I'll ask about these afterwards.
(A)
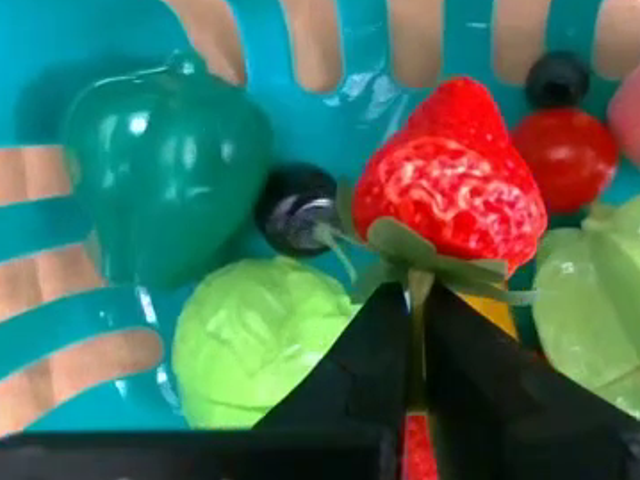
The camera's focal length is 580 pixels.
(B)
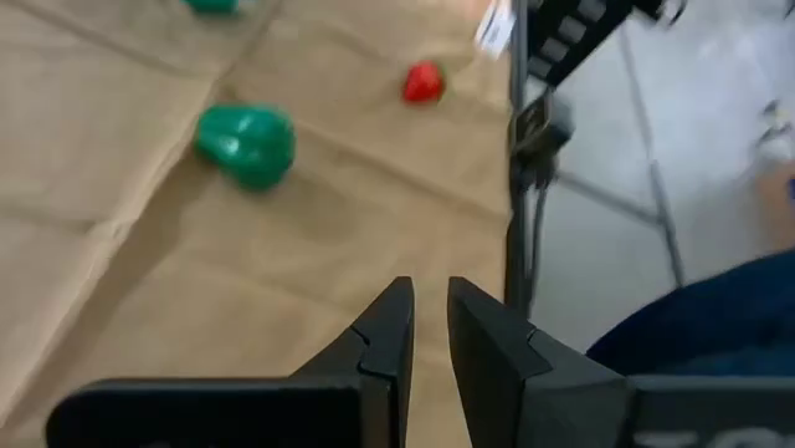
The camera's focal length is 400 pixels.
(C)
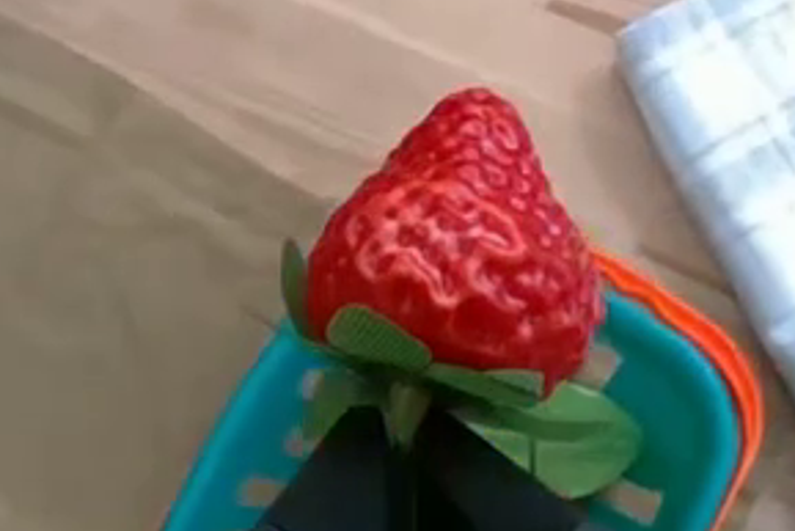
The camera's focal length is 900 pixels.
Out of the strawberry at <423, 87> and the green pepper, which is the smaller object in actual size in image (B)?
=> strawberry
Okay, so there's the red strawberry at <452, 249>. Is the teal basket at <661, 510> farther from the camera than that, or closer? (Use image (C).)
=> farther
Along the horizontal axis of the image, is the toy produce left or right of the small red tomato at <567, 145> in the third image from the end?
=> left
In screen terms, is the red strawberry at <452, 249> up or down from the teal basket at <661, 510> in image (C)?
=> up
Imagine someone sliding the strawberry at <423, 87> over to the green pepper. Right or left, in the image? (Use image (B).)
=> left
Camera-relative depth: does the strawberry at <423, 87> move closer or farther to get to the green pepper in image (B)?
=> closer
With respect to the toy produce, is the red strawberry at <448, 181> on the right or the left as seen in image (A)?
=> right
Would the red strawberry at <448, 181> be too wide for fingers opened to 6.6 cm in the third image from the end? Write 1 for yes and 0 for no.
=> 0
